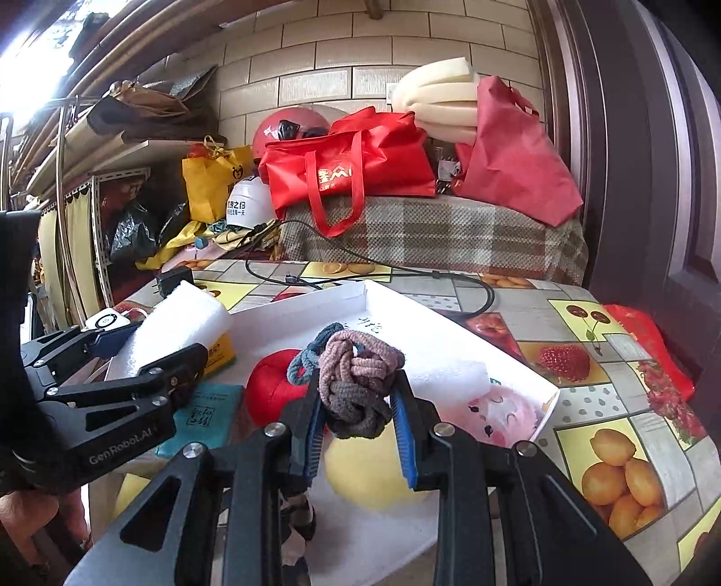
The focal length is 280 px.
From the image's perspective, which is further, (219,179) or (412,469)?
(219,179)

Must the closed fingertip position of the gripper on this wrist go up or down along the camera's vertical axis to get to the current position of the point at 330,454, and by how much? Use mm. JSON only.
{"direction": "down", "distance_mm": 48}

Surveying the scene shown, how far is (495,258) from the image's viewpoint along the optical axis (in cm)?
52.7

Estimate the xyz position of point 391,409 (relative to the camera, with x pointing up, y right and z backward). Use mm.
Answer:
(-39, 13, -99)

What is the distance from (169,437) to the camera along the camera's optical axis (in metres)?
0.090

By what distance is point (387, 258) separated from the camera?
0.608 m

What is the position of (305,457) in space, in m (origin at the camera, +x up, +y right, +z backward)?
(-0.043, -0.015, -0.068)

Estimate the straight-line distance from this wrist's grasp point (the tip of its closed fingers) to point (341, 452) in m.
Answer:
0.048

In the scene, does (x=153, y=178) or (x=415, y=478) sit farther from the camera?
(x=153, y=178)

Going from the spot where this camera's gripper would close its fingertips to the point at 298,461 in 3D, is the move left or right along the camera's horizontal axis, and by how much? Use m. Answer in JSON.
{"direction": "left", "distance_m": 0.017}

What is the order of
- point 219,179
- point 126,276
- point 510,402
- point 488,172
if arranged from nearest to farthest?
point 510,402 → point 488,172 → point 219,179 → point 126,276

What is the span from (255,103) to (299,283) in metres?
0.839

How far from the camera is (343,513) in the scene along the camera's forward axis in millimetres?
125

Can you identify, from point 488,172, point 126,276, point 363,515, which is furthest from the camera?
point 126,276

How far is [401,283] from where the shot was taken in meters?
0.440

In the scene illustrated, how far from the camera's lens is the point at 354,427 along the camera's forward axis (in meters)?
0.097

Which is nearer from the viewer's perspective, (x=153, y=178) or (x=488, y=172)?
(x=488, y=172)

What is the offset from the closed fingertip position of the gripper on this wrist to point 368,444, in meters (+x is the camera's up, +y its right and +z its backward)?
(-0.043, 0.005, -0.016)

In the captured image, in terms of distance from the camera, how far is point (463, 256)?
55.9cm

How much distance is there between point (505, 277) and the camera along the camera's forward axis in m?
0.454

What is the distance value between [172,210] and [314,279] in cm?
68.0

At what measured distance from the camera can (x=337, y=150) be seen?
1.776ft

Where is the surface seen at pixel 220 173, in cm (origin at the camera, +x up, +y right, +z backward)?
(39.8, -41.5, -70.0)

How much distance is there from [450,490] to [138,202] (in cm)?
112.4

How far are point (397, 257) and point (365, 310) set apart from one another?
301 millimetres

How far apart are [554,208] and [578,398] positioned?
410mm

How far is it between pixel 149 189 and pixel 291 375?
110.9 centimetres
